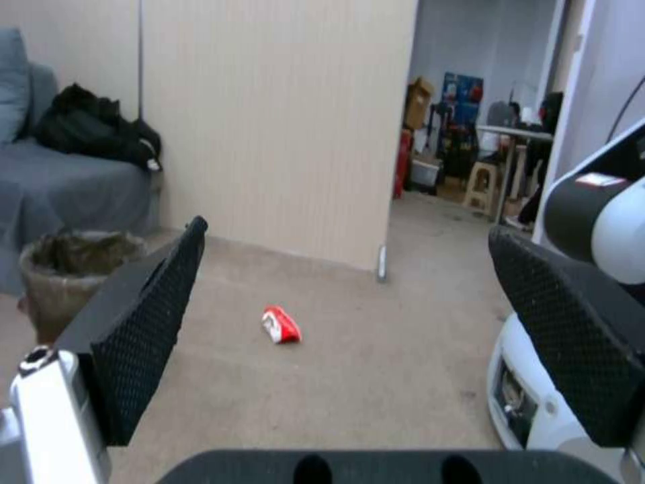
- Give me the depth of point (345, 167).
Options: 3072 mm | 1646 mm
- 1646 mm
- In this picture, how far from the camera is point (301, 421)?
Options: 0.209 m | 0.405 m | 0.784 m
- 0.784 m
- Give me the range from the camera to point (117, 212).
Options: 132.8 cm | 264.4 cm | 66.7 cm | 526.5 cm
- 132.8 cm
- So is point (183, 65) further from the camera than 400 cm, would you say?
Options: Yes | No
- No
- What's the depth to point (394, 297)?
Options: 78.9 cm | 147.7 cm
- 147.7 cm
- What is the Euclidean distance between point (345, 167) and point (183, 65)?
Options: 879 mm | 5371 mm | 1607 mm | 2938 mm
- 879 mm
